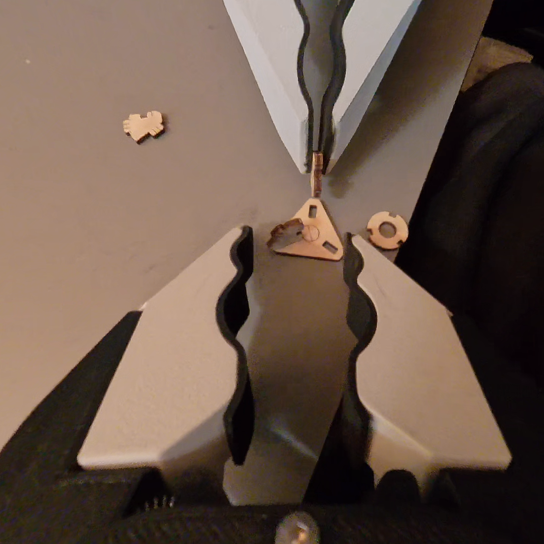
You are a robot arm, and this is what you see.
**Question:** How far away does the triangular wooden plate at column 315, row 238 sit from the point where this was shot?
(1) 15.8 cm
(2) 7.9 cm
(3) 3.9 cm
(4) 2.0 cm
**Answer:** 1

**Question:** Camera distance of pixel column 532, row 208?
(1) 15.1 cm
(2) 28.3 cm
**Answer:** 1

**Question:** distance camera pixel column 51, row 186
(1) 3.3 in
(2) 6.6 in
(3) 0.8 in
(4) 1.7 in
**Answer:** 2

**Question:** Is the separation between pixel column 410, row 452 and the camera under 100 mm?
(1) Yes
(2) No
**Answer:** 1

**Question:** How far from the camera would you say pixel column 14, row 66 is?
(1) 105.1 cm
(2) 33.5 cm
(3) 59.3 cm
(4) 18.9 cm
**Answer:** 4

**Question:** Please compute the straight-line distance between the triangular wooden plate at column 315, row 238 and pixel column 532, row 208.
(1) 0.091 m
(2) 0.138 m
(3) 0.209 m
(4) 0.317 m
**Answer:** 1

